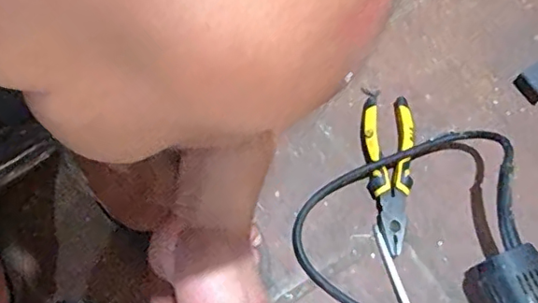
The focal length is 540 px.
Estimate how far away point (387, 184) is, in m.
0.58
